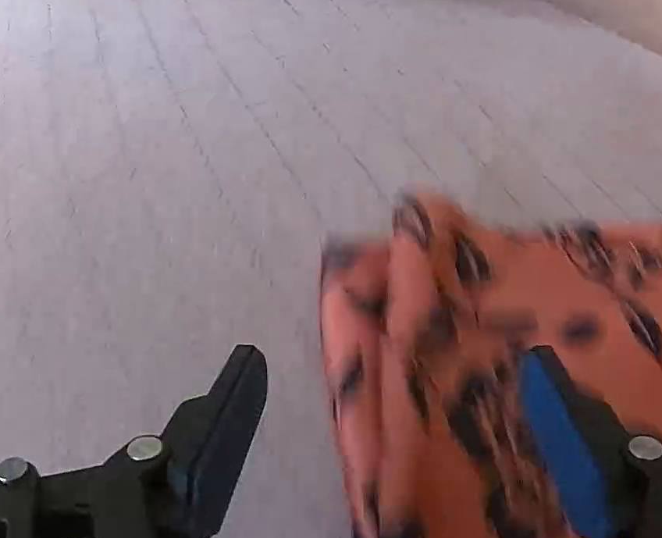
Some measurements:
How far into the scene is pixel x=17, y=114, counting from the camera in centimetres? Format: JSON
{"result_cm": 23.9}

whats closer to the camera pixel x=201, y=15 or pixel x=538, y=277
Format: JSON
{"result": "pixel x=538, y=277"}

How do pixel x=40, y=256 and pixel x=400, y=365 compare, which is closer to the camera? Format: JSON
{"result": "pixel x=400, y=365"}

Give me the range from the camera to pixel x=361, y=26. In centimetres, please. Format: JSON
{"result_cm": 33.2}

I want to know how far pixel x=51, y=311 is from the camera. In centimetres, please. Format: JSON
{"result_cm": 18.8}

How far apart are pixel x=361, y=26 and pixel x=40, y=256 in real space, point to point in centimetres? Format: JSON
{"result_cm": 27.5}

